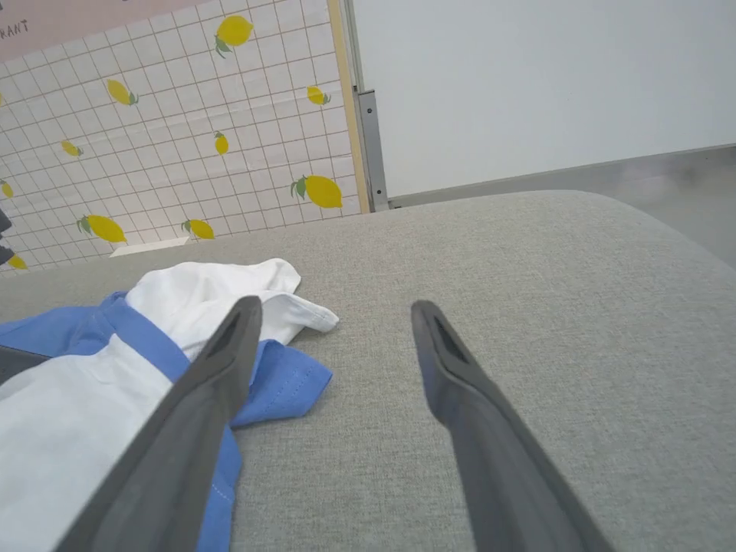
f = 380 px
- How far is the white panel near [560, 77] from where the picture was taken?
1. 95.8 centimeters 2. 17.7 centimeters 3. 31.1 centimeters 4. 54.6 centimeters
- 1. 95.8 centimeters
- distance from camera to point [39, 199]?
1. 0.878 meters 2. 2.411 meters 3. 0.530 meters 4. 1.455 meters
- 1. 0.878 meters
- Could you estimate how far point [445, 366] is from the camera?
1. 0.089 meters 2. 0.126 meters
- 1. 0.089 meters
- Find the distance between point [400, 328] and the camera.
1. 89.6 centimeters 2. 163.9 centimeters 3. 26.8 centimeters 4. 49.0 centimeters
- 3. 26.8 centimeters
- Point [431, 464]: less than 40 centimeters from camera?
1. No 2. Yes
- 2. Yes
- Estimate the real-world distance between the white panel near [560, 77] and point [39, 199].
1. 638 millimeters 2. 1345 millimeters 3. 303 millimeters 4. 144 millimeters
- 2. 1345 millimeters
